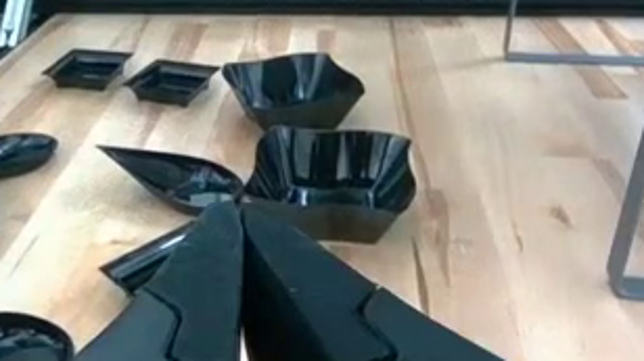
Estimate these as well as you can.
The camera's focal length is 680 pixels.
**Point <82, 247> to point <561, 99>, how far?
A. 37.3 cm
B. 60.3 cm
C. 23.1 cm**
A

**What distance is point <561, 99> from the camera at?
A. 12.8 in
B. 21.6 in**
B

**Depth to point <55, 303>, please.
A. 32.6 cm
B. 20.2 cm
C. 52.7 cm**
A

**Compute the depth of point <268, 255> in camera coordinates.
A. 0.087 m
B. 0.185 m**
A

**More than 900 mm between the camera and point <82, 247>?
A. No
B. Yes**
A

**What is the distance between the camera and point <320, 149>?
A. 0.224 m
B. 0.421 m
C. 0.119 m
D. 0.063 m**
B

